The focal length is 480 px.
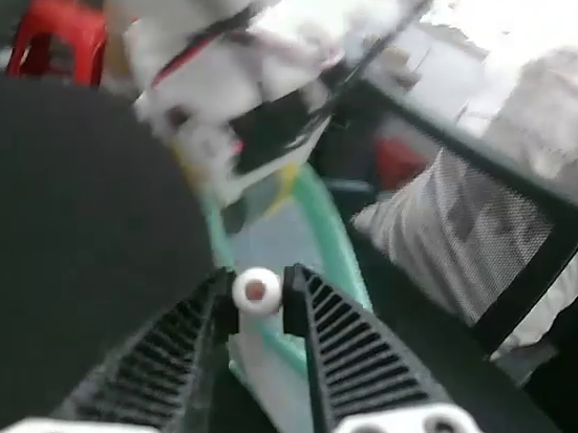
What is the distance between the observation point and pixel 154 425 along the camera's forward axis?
0.082m

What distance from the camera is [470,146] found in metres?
0.596

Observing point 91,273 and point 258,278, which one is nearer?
point 258,278

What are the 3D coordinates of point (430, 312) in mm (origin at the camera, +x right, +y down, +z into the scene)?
(143, 98, 485)

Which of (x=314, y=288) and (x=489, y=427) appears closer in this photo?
(x=314, y=288)

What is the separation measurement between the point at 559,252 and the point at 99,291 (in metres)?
0.472

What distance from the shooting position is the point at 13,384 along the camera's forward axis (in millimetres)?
264

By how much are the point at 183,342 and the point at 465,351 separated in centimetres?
41.5

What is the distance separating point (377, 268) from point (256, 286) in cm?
39.8

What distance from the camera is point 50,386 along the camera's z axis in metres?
0.271

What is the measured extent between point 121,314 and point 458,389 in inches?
11.18

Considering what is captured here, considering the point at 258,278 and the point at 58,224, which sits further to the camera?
the point at 58,224

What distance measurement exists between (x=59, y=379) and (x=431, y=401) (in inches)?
10.12

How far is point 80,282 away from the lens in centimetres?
33.8

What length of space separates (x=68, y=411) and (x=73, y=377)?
22.7 cm

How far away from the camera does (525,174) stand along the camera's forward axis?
1.806 ft

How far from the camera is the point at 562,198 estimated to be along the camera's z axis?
0.515 meters

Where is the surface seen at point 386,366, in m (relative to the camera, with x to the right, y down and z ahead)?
(0.019, 0.029, 0.094)

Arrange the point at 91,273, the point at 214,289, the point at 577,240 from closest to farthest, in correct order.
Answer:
1. the point at 214,289
2. the point at 91,273
3. the point at 577,240

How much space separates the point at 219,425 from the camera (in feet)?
0.968

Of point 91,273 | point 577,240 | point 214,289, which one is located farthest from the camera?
point 577,240

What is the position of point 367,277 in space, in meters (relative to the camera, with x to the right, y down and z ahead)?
(0.081, 0.063, 0.491)

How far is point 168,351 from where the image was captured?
0.324 feet
